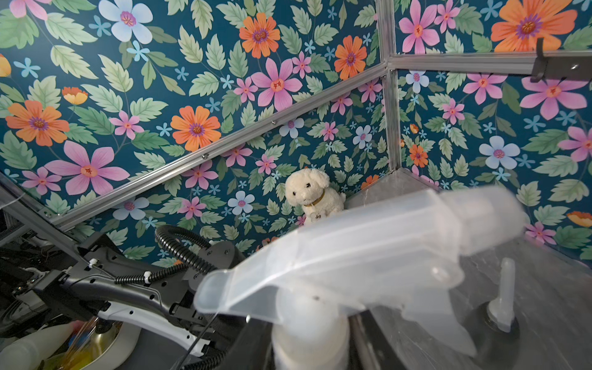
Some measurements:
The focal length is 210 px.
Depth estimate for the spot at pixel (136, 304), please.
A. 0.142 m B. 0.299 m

B. 0.299 m

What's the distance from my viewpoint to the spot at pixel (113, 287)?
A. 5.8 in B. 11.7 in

B. 11.7 in

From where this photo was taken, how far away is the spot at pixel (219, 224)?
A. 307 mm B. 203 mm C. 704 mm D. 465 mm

C. 704 mm

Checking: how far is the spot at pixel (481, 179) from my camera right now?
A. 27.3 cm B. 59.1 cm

B. 59.1 cm

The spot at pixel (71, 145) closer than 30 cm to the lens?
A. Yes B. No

B. No

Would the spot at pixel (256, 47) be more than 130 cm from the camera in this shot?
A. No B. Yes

A. No

